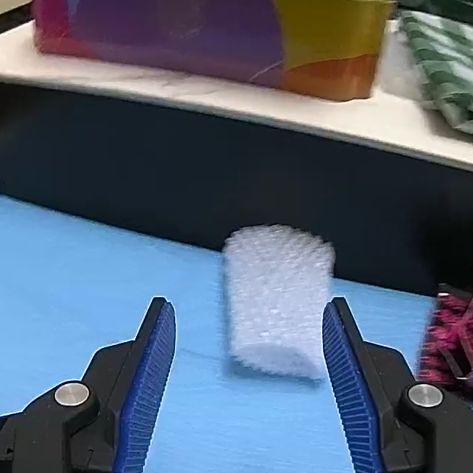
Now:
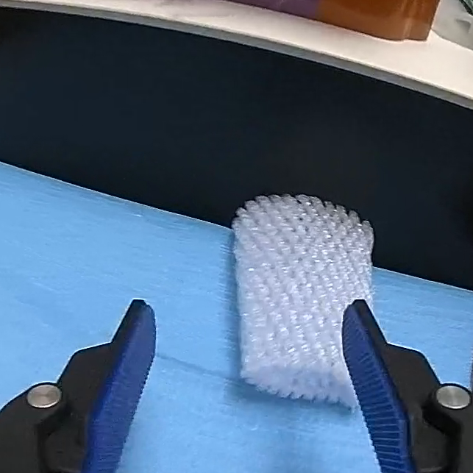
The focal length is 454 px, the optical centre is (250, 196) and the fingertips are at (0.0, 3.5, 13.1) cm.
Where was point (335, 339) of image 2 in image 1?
[299, 328]
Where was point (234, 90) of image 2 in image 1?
[220, 149]
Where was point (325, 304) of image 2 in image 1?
[289, 302]
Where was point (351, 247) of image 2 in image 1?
[313, 262]
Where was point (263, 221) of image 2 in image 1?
[245, 245]
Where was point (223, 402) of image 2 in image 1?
[218, 379]
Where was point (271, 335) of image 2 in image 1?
[250, 324]
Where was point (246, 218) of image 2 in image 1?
[232, 244]
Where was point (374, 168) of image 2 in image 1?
[330, 201]
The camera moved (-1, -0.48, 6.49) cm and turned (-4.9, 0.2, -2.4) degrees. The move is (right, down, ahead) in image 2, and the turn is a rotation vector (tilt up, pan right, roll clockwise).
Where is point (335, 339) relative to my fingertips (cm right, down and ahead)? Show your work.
Match in image 1: (299, 328)
Lens distortion: small
Corrected for the turn = (299, 328) rotated by (4.9, -0.2, 2.4) degrees = (292, 289)
Shift in y = 289 - 339 = -50 px
Pixels from centre = 289 - 196 = 93 px
Depth = (focal length · move down - pixels from centre · move ahead) / shift = (454 · (-0.48) - 93 · 6.49) / (-50) = (-217.92 - 603.57) / (-50) = -821.49 / (-50) = 16.4 cm
Right of the camera ≈ 3.2 cm
Down from the camera ≈ 5.4 cm
From the fingertips = (right, down, depth) - fingertips = (3.2, 5.4, 16.4) - (0.0, 3.5, 13.1) = (3.2, 1.9, 3.3) cm
Between the fingers? no
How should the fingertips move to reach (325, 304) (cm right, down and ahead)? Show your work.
Match in image 1: (289, 302)
Lens distortion: small
Corrected for the turn = (289, 302) rotated by (4.9, -0.2, 2.4) degrees = (283, 263)
Shift in x = 283 - 325 = -42 px
Pixels from centre = 283 - 250 = 33 px
Depth = (focal length · move right - pixels from centre · move ahead) / shift = (454 · (-1) - 33 · 6.49) / (-42) = (-454 - 214.17) / (-42) = -668.17 / (-42) = 15.9 cm
Right of the camera = (x - centre x) · depth / focal length = (325 - 250) · 15.9 / 454 = 2.6 cm
Down from the camera = (y - centre y) · depth / focal length = (304 - 196) · 15.9 / 454 = 3.8 cm
From the fingertips = (right, down, depth) - fingertips = (2.6, 3.8, 15.9) - (0.0, 3.5, 13.1) = (2.6, 0.3, 2.8) cm
Between the fingers? no
